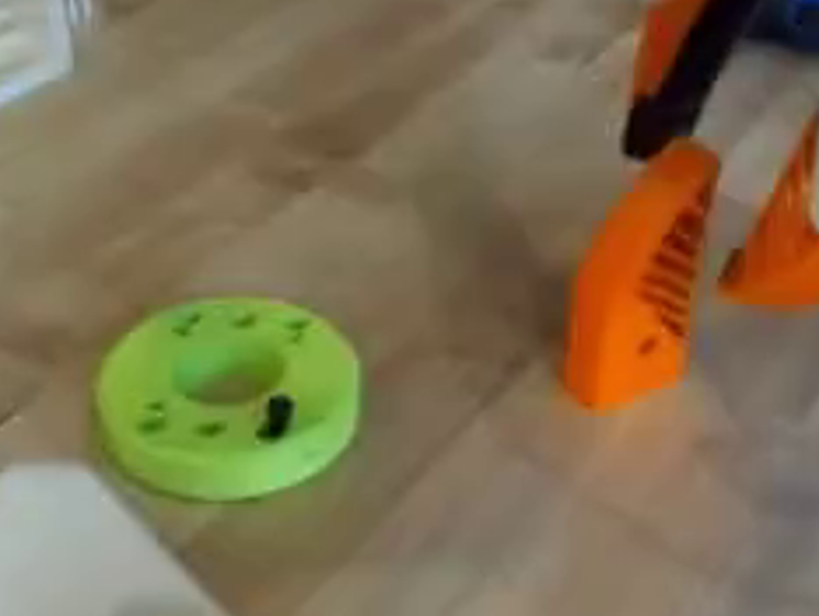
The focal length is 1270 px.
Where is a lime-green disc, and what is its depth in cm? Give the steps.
Location: (229, 393)
Endpoints: (96, 399), (358, 399)
Span in pixels = 358 - 96 = 262 px
Real span: about 8.8 cm
Depth = focal length * real span / span in pixels = 1270 * 8.8 / 262 = 42.7 cm
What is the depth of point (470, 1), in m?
0.720
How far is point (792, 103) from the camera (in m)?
0.614
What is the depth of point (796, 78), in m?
0.634
